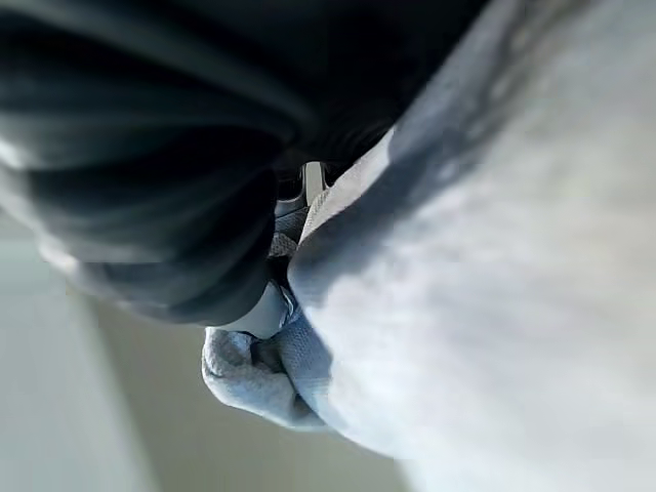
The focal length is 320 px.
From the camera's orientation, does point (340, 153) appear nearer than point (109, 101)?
No

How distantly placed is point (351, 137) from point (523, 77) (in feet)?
0.126

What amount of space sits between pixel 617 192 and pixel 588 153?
1.1 cm

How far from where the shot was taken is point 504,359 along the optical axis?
92 millimetres

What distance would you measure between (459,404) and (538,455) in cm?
2.4

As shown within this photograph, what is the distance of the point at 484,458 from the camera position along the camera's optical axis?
10.0cm

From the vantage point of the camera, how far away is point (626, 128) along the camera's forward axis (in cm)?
6.2

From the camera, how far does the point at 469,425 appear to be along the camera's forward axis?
0.336 feet

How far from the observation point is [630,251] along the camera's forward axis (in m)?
0.069

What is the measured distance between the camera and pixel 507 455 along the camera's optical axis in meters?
0.098

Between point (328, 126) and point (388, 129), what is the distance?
0.056ft

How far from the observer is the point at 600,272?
7.0 centimetres

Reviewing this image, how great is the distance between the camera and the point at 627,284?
64mm

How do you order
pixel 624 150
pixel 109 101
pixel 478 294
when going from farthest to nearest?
pixel 478 294 → pixel 624 150 → pixel 109 101

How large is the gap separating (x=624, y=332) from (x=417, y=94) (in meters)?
0.061

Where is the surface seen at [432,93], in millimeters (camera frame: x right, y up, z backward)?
(24, 34, -65)

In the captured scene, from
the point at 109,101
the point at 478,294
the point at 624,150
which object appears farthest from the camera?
the point at 478,294

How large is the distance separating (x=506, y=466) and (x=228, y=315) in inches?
3.71

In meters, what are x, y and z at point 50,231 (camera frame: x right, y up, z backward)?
(-0.049, 0.006, -0.061)

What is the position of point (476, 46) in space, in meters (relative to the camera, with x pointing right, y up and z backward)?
(0.033, 0.043, -0.065)

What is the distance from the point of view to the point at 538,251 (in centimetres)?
7.5
